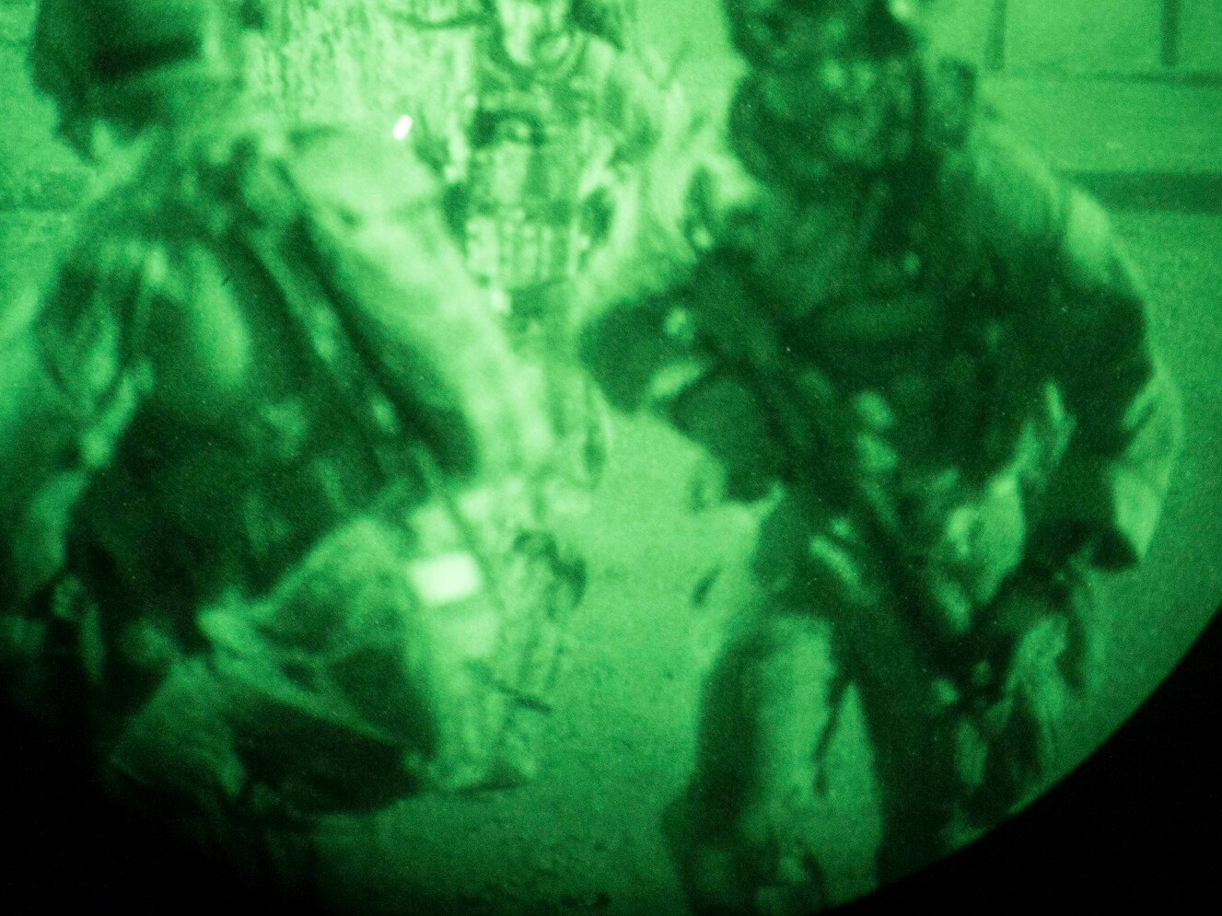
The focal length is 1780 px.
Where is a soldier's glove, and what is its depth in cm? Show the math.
Pixel: (1042, 623)
Opposite edges: (978, 656), (1094, 597)
Size in the image = sqrt((1094 - 978)**2 + (656 - 597)**2) = 130 px
Physical size ~ 14.4 cm
Distance from the camera = focal length * physical size / size in the image = 1780 * 14.4 / 130 = 197.2 cm
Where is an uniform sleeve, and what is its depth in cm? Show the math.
Pixel: (1087, 364)
Opposite edges: (1028, 154), (1131, 562)
Size in the image = sqrt((1131 - 1028)**2 + (562 - 154)**2) = 421 px
Physical size ~ 45.7 cm
Distance from the camera = focal length * physical size / size in the image = 1780 * 45.7 / 421 = 193.2 cm
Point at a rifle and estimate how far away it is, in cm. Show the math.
Pixel: (812, 439)
Opposite edges: (702, 262), (952, 664)
Size in the image = sqrt((952 - 702)**2 + (664 - 262)**2) = 473 px
Physical size ~ 50.8 cm
Distance from the camera = focal length * physical size / size in the image = 1780 * 50.8 / 473 = 191.2 cm
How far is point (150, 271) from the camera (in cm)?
185.5
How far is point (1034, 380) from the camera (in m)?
1.911
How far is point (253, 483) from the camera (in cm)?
187.6
